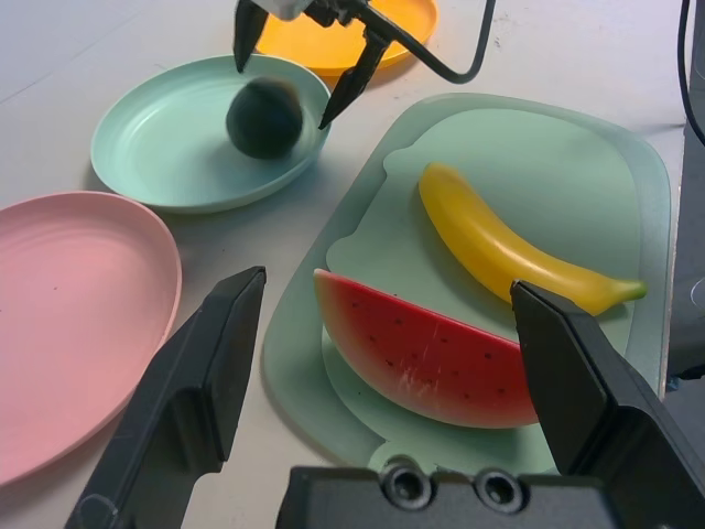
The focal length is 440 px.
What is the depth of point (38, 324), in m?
0.257
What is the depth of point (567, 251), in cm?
26.8
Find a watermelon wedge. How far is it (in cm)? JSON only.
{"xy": [446, 369], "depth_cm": 18.2}
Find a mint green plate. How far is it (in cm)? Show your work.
Pixel: (162, 151)
Opposite edges: (93, 138), (329, 130)
Span in pixels = sqrt((329 - 93)^2 + (138 - 130)^2) = 236 px
True span ≈ 18.0 cm
Depth = focal length * true span / span in pixels = 440 * 18.0 / 236 = 33.6 cm
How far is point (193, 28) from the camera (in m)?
0.484
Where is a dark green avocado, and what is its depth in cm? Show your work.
Pixel: (266, 116)
Opposite edges: (264, 77), (264, 159)
Span in pixels = 159 - 77 = 82 px
True span ≈ 5.7 cm
Depth = focal length * true span / span in pixels = 440 * 5.7 / 82 = 30.6 cm
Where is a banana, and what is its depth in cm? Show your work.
Pixel: (480, 241)
Opposite edges: (422, 199), (605, 310)
Span in pixels = sqrt((605 - 422)^2 + (310 - 199)^2) = 214 px
True span ≈ 12.2 cm
Depth = focal length * true span / span in pixels = 440 * 12.2 / 214 = 25.1 cm
